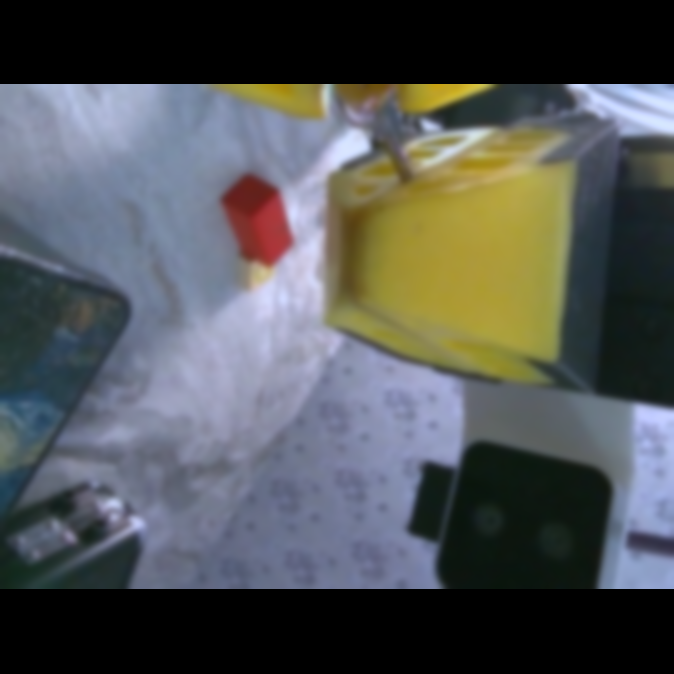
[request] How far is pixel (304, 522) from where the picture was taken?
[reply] 70.0 centimetres.
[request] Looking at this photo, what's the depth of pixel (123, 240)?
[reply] 33.2 centimetres.
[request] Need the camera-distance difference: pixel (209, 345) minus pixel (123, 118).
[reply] 17.8 centimetres.
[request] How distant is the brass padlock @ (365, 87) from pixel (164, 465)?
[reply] 47.2 centimetres.
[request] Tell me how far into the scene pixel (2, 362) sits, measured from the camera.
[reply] 20.0 centimetres.
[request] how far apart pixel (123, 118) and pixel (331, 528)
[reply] 53.4 centimetres.
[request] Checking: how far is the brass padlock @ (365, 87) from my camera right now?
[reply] 8.3 centimetres.
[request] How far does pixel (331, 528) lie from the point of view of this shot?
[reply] 68.9 centimetres.
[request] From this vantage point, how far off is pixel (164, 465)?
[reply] 50.5 centimetres.
